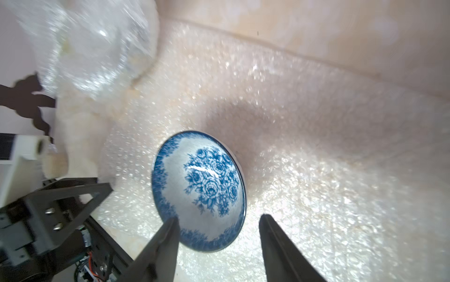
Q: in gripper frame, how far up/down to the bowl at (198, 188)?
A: down 0.056 metres
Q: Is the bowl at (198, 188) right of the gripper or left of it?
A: left
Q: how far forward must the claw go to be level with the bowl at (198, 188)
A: 0.090 metres
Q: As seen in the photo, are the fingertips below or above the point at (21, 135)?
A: below
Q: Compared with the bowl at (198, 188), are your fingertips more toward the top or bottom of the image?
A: bottom
